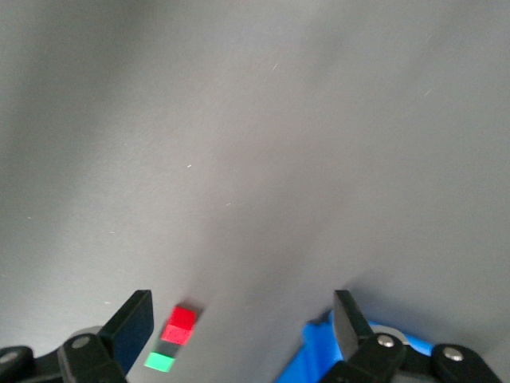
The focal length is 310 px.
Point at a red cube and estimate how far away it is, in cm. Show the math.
Location: (178, 331)
Edges: (174, 343), (185, 309)
Span in the image = sqrt((185 - 174)**2 + (343 - 309)**2) = 36 px
Actual span ~ 5.0 cm
Depth = focal length * actual span / span in the image = 310 * 5.0 / 36 = 43.1 cm
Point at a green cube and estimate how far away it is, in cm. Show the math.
Location: (156, 361)
Edges: (147, 358), (171, 366)
Span in the image = sqrt((171 - 147)**2 + (366 - 358)**2) = 25 px
Actual span ~ 4.2 cm
Depth = focal length * actual span / span in the image = 310 * 4.2 / 25 = 52.1 cm
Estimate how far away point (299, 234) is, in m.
0.420
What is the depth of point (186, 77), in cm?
34.0
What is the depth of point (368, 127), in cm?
36.6
